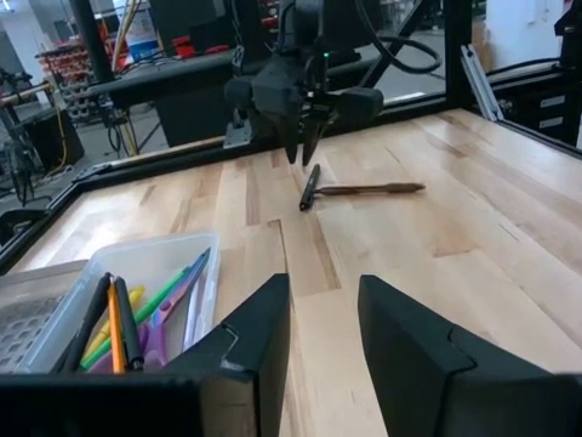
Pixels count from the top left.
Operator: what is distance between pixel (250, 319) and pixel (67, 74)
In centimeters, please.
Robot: 534.8 centimeters
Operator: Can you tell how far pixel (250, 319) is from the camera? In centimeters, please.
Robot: 7.6 centimeters
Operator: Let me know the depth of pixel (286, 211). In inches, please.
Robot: 19.9 inches
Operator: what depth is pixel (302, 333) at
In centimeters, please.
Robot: 31.4 centimeters
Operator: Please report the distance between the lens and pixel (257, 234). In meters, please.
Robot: 0.469 meters
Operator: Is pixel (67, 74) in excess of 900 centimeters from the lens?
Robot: no
